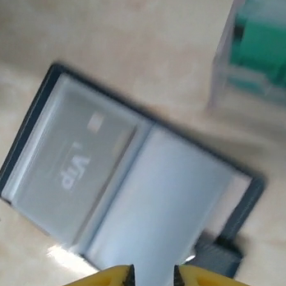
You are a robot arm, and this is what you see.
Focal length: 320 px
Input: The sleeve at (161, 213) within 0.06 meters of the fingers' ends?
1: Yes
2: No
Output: 2
